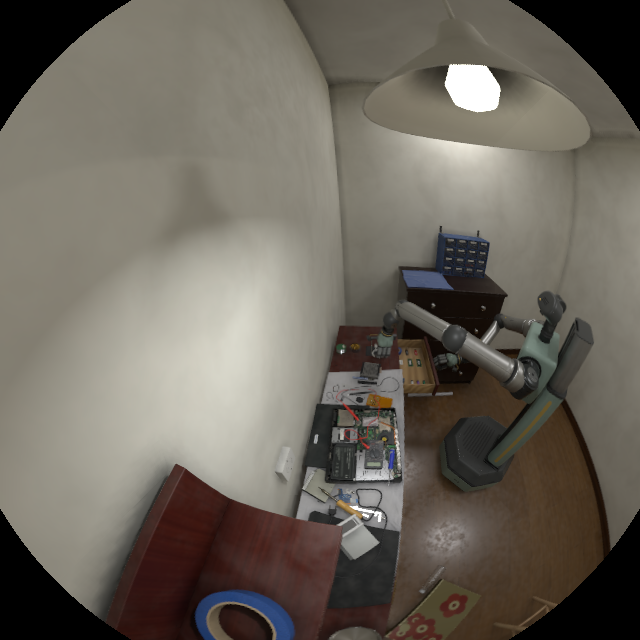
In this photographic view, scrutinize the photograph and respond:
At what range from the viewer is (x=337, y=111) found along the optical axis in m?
1.147

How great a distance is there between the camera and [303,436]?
76.4 cm

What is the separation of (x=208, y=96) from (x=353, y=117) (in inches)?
61.93

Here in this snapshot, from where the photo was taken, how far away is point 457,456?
3.279 ft

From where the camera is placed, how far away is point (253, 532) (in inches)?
7.40

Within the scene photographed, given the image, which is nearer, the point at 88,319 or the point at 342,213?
the point at 88,319

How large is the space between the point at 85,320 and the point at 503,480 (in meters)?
2.027

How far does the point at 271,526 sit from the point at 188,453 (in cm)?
14.5

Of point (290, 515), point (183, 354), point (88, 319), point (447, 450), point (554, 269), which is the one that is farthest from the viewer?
point (554, 269)

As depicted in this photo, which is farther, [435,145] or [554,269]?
[554,269]

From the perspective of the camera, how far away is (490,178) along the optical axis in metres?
1.146

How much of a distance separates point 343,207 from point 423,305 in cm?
94.6

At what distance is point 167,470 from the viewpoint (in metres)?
0.178

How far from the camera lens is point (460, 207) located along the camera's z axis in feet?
4.447

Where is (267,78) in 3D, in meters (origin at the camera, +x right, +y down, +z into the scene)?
(-0.129, -0.592, 0.305)

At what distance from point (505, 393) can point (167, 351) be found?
242.1 cm

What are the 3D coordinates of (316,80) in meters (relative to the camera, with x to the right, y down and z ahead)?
(-0.019, -1.308, 0.716)

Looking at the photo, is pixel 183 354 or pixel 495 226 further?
pixel 495 226

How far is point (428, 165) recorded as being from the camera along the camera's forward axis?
1.249 metres

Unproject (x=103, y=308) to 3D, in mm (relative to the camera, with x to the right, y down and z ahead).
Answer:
(-185, -10, 127)

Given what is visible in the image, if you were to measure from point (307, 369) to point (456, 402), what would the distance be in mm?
1548

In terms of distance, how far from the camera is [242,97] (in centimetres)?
25.2

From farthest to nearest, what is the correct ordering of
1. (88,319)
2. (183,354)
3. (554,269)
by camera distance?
1. (554,269)
2. (183,354)
3. (88,319)
